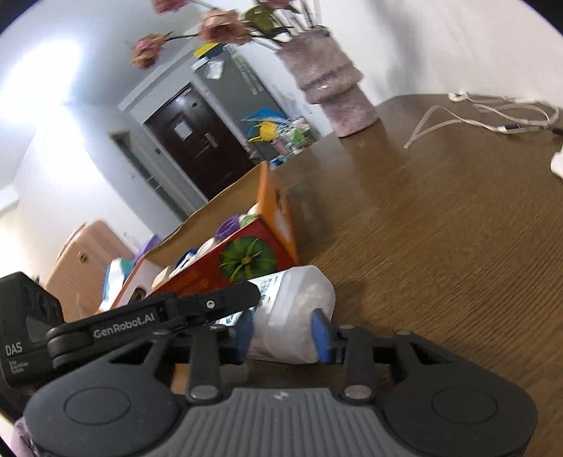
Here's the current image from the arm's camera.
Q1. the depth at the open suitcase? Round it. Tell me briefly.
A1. I can't spot any open suitcase.

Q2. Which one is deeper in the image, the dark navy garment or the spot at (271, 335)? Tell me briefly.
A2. I can't tell, because I don't see any dark navy garment.

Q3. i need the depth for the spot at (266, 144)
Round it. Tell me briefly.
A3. Estimated at 2.83 m.

